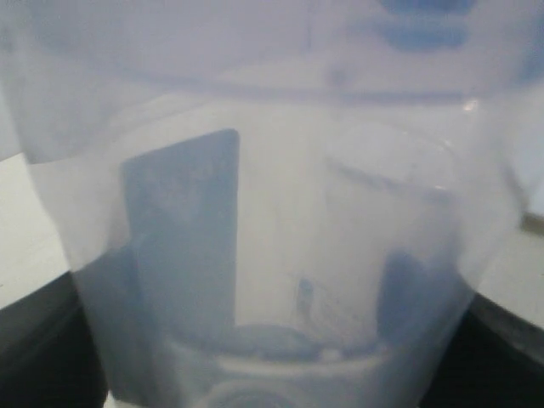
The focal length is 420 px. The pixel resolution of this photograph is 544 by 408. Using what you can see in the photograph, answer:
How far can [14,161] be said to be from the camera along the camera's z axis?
36.3cm

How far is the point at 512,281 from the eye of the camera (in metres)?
0.209

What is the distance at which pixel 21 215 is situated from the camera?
292 millimetres
